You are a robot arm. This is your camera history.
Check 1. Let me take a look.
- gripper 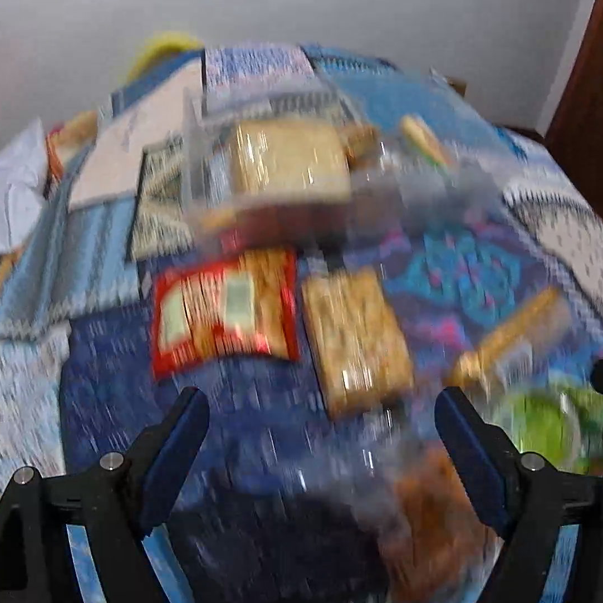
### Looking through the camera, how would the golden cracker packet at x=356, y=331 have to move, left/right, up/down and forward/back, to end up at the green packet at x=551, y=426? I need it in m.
0.096m right, 0.046m down, 0.043m back.

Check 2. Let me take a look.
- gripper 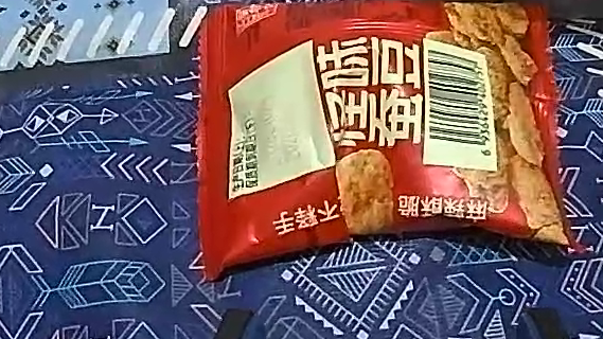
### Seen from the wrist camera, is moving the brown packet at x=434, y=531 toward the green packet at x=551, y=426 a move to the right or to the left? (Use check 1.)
Right.

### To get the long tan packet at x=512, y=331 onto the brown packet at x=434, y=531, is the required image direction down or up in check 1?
Down.

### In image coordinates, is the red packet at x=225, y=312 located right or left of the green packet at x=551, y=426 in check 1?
Left.

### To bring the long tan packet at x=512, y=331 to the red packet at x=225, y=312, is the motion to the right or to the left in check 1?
Left.

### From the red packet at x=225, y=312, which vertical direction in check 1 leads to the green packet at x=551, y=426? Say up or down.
Down.

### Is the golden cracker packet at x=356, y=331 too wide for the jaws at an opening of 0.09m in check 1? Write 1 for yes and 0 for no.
0

